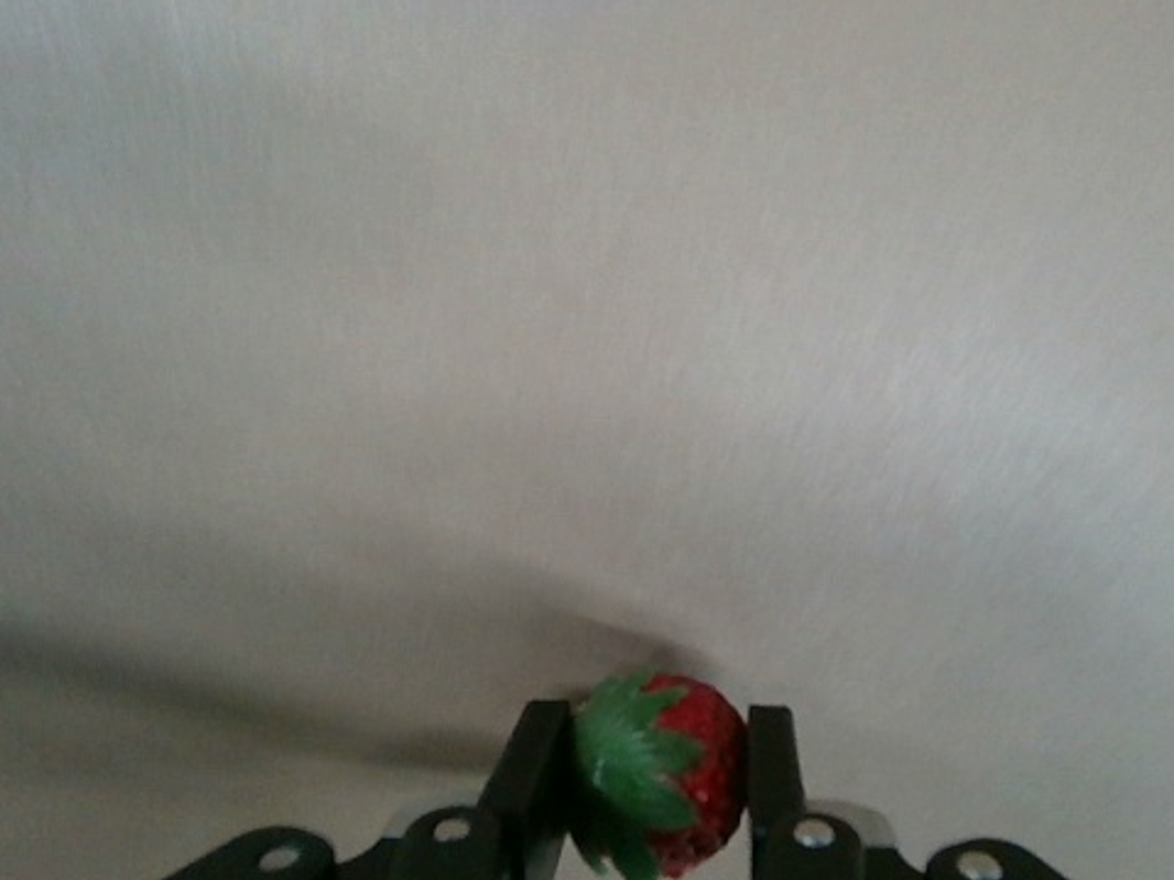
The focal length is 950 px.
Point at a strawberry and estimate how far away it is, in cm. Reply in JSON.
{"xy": [662, 743], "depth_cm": 14.0}
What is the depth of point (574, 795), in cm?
14.6
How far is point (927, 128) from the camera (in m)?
0.162
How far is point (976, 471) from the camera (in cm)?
17.3
